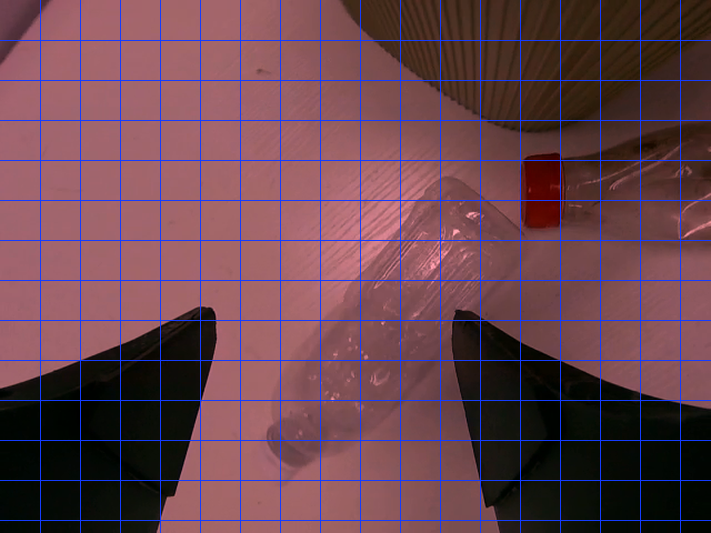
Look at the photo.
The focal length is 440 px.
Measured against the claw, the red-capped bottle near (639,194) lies right.
